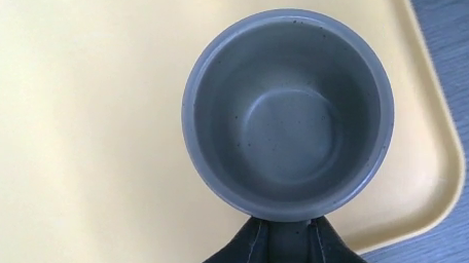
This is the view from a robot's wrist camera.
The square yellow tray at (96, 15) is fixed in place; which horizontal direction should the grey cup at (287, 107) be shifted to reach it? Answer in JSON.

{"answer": "left"}

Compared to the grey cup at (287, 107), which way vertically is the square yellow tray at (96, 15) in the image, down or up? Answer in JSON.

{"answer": "up"}

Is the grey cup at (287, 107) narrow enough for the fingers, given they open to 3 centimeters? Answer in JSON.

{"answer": false}

